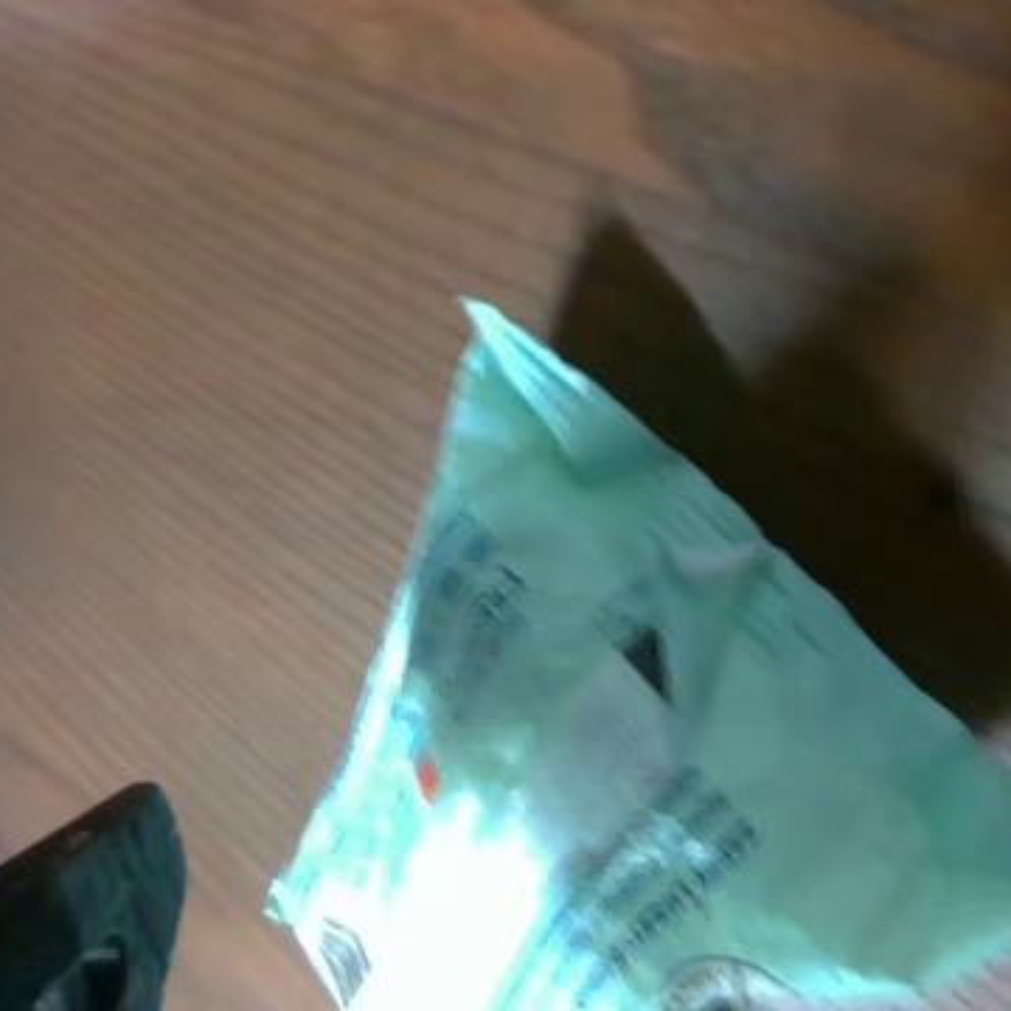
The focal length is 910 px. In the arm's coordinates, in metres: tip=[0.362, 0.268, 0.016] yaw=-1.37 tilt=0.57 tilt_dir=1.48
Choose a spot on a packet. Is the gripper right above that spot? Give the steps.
Packet: pixel (664, 813)
Where the gripper would land: (582, 836)
Error right in the picture ~ 0.012 m
Error up in the picture ~ 0.010 m
Picture right, in the arm's axes = (cos(yaw), sin(yaw)) = (cos(-1.37), sin(-1.37)) = (0.199, -0.980)
Picture up, in the arm's axes = (-sin(yaw), cos(yaw)) = (0.980, 0.199)
Move = error right * picture right + error up * picture up = 0.012 * (0.199, -0.980) + 0.010 * (0.980, 0.199) = (0.012, -0.010) m
Target = tip + move = (0.362, 0.268) + (0.012, -0.010) = (0.374, 0.258) m
Distance to move = sqrt(0.012**2 + (-0.010)**2) = 0.016 m
Lined up (within 0.02 m)? 0.016 < 0.02, so yes
